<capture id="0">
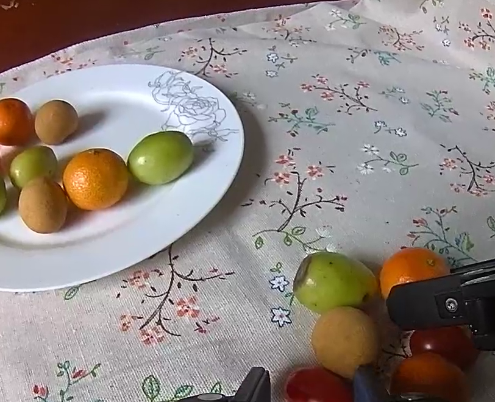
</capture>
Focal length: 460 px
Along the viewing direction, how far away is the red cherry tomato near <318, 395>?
about 155 millimetres

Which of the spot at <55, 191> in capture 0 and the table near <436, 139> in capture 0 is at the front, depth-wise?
the spot at <55, 191> in capture 0

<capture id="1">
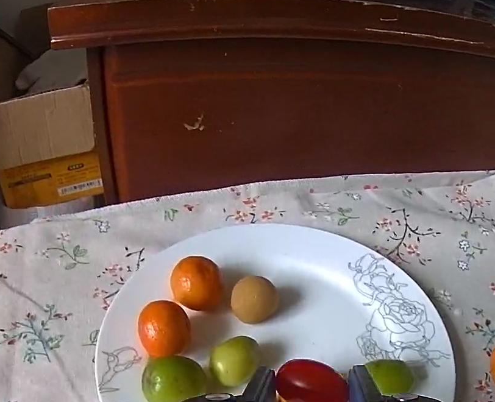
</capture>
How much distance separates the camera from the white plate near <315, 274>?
about 303 millimetres

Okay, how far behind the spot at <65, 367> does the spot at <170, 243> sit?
about 86 millimetres

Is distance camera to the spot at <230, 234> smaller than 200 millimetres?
no

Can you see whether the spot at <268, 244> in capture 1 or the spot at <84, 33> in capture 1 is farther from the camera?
the spot at <268, 244> in capture 1

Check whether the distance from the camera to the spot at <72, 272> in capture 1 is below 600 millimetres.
yes

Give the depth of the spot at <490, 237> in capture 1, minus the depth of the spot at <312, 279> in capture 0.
150 millimetres

